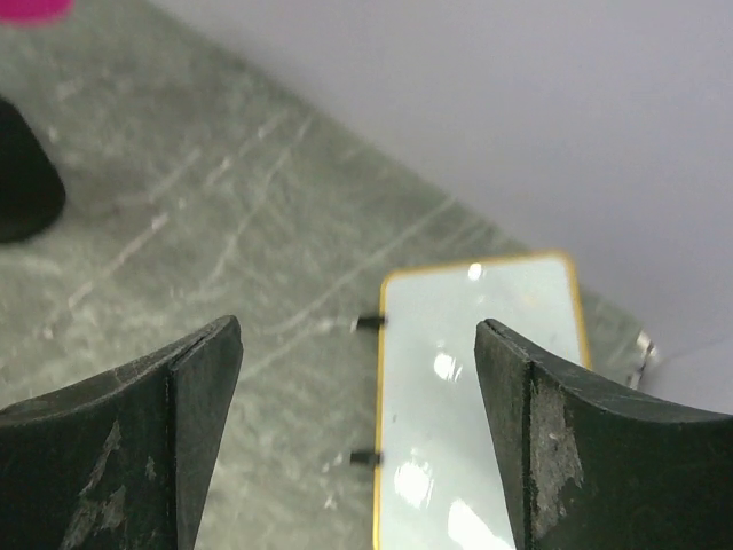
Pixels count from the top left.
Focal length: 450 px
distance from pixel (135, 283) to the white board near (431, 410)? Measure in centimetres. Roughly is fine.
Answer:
35 centimetres.
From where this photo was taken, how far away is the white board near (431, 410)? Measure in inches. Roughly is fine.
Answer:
18 inches.
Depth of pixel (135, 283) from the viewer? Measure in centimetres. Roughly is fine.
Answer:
49 centimetres.
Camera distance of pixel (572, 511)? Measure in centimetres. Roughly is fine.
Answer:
8 centimetres.
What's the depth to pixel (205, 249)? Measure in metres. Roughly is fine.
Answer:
0.53 metres.
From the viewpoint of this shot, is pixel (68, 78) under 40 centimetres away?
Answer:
No.
